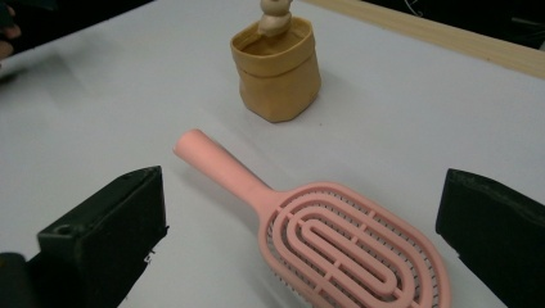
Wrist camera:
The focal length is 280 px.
camera depth of the spot at <143, 184>: 7.6 centimeters.
camera depth of the spot at <185, 58>: 38.0 centimeters.
camera depth of the spot at <441, 150>: 24.3 centimeters.
camera depth of the spot at <496, 90>: 27.9 centimeters.
camera depth of the spot at <207, 84>: 33.9 centimeters.
camera depth of the spot at <531, 171>: 22.1 centimeters.
the spot at <370, 240> z-depth: 16.5 centimeters.
true distance the spot at <370, 240> to the spot at <531, 171>: 16.3 centimeters.
